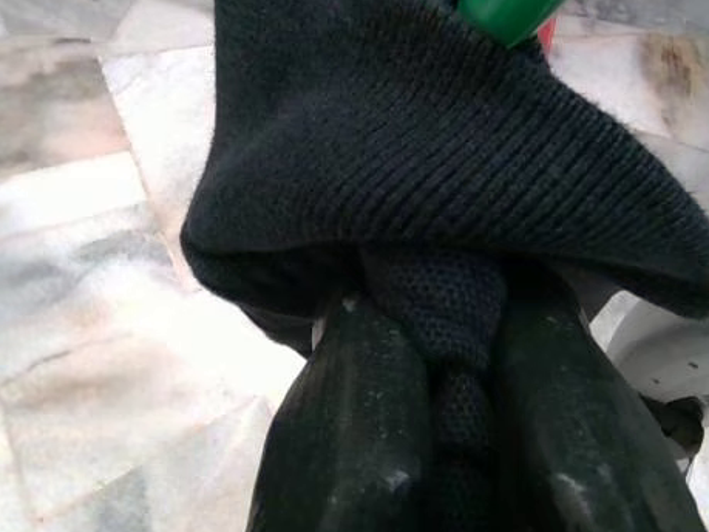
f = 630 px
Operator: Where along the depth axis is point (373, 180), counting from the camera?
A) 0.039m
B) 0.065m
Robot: B
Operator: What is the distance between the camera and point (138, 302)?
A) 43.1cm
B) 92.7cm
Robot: B
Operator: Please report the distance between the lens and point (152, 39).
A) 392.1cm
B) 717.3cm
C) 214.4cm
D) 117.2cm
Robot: D
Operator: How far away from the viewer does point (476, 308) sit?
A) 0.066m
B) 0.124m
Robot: A
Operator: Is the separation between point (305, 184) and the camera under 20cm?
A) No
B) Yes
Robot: B
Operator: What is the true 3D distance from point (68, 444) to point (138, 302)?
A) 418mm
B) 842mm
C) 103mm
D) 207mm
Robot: D
